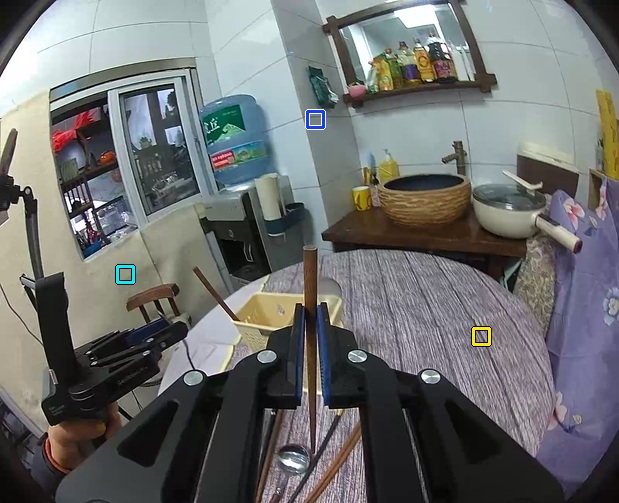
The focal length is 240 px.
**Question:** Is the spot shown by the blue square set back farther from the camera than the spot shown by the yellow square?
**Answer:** Yes.

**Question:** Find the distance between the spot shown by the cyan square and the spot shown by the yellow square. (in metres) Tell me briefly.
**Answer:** Estimated: 1.172 metres.

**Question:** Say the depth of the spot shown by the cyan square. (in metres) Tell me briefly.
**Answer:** Somewhere near 0.774 metres.

